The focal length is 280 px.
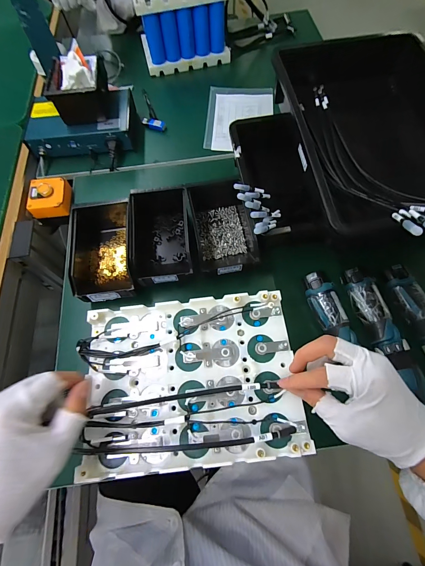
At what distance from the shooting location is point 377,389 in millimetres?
238

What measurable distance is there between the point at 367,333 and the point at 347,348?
222mm

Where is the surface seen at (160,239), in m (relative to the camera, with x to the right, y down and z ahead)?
(-0.102, -0.087, 0.549)

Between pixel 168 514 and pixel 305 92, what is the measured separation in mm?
832

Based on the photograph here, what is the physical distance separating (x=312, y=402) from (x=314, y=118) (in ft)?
1.75

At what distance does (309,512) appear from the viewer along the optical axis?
1.408 feet

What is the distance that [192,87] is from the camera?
75.3 cm

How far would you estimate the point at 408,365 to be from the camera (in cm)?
40.5

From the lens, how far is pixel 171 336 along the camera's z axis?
0.33m

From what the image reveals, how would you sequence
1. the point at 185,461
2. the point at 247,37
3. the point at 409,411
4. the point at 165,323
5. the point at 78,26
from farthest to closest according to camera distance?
1. the point at 78,26
2. the point at 247,37
3. the point at 165,323
4. the point at 185,461
5. the point at 409,411

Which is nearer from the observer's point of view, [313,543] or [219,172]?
[313,543]

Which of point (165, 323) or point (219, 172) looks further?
point (219, 172)

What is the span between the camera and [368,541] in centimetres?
91.7

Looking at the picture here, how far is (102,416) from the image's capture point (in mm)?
297

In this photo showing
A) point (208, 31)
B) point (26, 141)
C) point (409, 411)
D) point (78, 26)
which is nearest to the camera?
point (409, 411)

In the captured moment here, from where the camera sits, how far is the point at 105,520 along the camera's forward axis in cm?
48.8

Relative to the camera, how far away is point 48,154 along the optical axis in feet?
2.06

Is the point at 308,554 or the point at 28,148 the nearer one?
the point at 308,554

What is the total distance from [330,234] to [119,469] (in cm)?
47.8

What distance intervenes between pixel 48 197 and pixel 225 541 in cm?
66.1

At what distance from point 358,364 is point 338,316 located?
20.1cm

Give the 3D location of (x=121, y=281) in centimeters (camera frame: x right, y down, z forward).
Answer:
(-17.0, -0.3, 51.9)

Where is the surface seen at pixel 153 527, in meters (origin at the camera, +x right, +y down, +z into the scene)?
(-0.094, 0.391, 0.441)
